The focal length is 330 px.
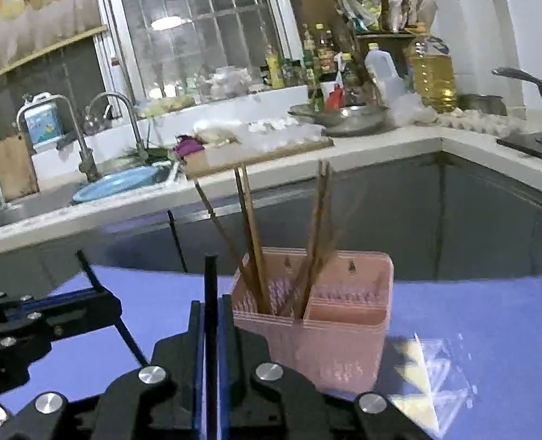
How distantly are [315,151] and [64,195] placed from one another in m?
0.808

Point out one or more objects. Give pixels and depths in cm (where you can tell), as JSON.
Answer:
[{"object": "pink utensil holder", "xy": [322, 345], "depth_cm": 29.5}, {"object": "purple tablecloth", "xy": [505, 345]}]

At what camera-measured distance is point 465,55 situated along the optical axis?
999 mm

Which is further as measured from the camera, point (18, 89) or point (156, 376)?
point (18, 89)

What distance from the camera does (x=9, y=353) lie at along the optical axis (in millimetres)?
90

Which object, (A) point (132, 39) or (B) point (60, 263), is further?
(A) point (132, 39)

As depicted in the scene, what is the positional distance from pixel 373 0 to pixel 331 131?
60.4 centimetres

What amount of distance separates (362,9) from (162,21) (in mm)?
845

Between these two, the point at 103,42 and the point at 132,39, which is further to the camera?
the point at 132,39

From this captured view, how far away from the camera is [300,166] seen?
30.31 inches

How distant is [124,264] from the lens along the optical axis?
30.41 inches

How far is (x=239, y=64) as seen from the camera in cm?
137.6

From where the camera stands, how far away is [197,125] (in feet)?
3.649

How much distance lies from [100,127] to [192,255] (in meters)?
0.745

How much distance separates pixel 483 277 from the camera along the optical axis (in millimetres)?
752

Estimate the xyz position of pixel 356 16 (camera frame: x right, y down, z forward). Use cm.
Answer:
(34.3, -73.2, 102.1)

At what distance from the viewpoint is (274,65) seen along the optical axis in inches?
47.62

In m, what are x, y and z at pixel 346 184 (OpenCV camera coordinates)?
(0.190, -0.087, 0.814)
